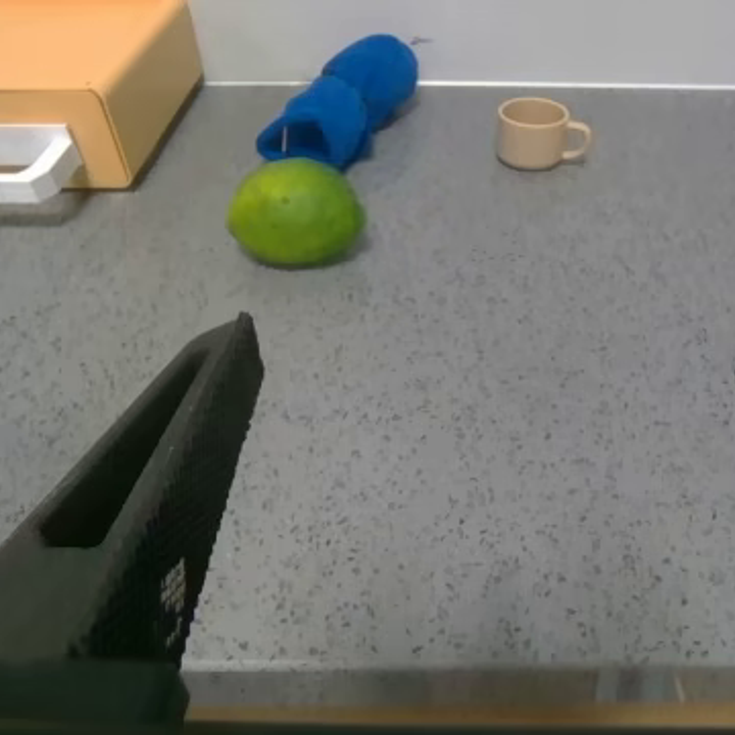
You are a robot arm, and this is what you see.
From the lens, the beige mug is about 19.8 in away.
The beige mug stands 1.5 in high.
